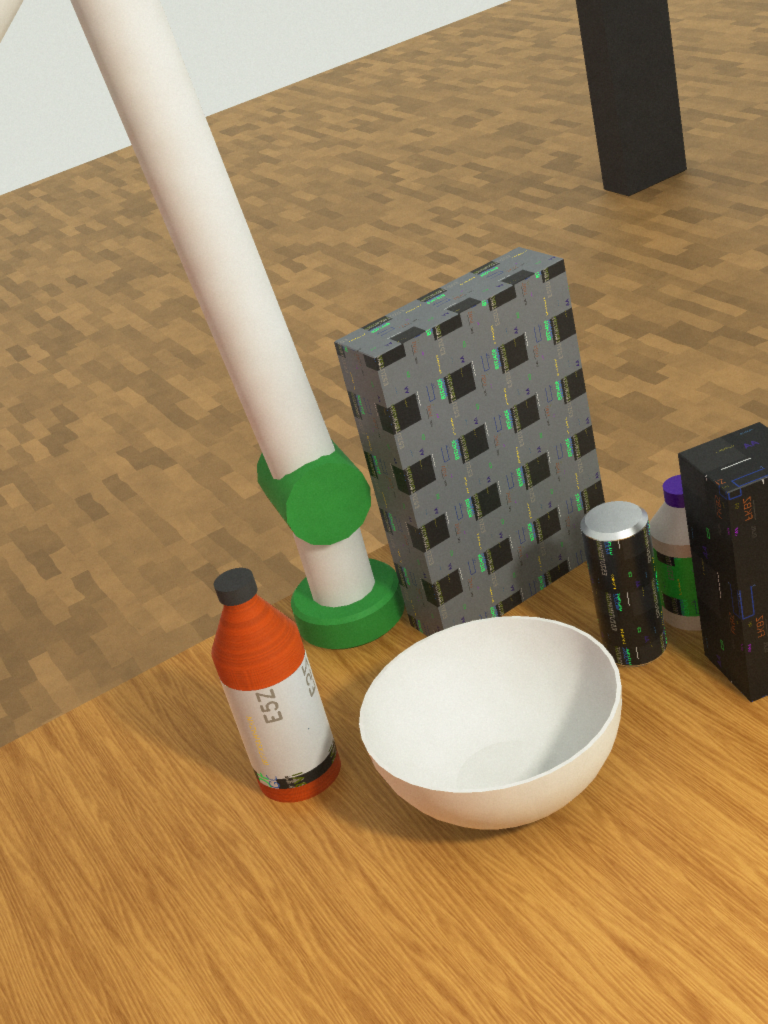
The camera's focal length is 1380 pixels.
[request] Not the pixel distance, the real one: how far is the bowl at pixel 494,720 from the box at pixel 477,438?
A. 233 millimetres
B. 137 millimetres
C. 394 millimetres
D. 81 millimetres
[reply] A.
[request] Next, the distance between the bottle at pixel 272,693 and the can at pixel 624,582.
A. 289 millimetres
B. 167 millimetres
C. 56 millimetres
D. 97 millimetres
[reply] A.
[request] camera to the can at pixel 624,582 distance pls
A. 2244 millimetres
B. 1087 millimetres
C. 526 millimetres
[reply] B.
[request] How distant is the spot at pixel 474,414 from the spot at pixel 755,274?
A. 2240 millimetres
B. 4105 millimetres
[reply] A.
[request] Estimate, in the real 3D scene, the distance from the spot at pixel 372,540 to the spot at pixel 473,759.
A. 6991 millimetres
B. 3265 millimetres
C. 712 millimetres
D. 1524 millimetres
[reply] D.
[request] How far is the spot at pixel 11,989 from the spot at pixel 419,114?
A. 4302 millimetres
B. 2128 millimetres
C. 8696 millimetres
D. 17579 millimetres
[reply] A.
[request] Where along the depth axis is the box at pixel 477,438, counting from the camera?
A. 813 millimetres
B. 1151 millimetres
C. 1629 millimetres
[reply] B.
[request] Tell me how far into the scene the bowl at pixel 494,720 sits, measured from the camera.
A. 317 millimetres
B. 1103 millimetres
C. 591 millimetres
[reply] B.
